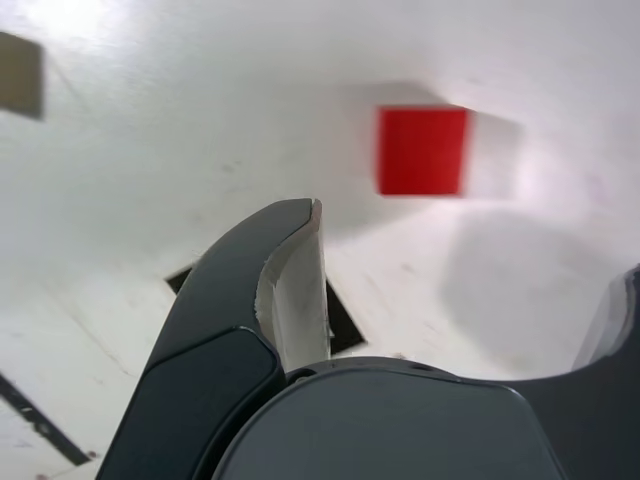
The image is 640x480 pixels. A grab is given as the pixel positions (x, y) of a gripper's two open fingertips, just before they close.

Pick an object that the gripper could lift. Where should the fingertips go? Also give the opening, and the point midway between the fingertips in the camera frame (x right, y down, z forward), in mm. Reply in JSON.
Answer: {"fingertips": [[354, 144], [472, 145]], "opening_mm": 62, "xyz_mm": [51, -51, 207]}

